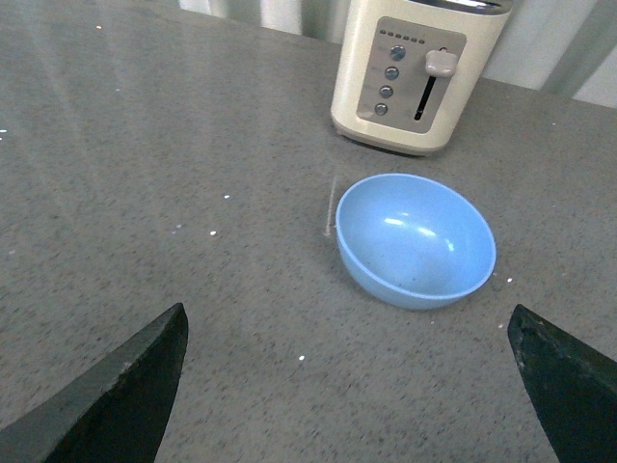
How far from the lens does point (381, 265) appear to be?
356 millimetres

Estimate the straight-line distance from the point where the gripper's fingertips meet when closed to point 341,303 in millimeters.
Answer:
229

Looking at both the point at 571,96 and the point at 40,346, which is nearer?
the point at 40,346

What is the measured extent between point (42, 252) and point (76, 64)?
0.354m

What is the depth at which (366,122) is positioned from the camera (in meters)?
0.439

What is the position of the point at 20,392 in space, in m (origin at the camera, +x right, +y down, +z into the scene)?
(-0.191, 0.103, 0.253)

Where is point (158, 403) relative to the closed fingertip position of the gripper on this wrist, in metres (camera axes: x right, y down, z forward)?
(-0.042, 0.015, -0.017)

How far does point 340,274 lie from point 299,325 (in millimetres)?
65

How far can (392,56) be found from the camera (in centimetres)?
37.5

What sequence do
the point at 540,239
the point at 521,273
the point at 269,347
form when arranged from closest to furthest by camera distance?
the point at 269,347, the point at 521,273, the point at 540,239

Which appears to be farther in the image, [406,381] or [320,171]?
[320,171]

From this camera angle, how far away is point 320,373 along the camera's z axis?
0.284 metres

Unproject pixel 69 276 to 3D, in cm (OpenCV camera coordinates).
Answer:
(-19.7, 3.2, 31.5)

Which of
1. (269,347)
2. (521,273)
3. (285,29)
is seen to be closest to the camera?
(269,347)

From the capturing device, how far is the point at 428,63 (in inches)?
13.87

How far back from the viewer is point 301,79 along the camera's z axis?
58.2 centimetres

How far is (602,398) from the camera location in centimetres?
7.2

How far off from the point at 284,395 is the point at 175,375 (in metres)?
0.194

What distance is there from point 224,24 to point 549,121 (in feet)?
1.870

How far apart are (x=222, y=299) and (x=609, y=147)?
0.584m

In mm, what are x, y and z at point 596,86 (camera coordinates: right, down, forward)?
(464, -243, 614)

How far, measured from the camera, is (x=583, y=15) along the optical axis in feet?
1.800

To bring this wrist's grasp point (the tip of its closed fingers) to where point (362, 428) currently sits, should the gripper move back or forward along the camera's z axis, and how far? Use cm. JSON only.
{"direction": "forward", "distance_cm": 15.9}

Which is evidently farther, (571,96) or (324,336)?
(571,96)

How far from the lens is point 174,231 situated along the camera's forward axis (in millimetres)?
359

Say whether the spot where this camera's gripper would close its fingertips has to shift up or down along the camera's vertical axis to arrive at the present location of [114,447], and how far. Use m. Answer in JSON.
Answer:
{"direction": "down", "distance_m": 0.017}

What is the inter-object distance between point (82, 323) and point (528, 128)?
0.608 meters
